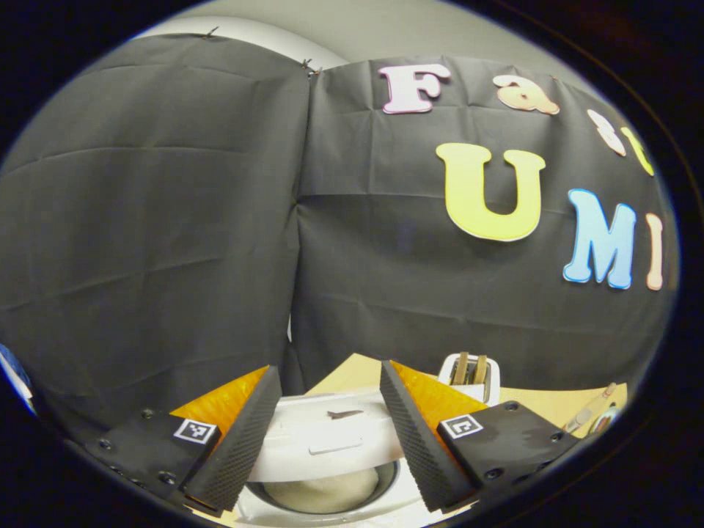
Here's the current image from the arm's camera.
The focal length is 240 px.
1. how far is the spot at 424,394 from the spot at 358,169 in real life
676 mm.
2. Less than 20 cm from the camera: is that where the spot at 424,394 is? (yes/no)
Yes.
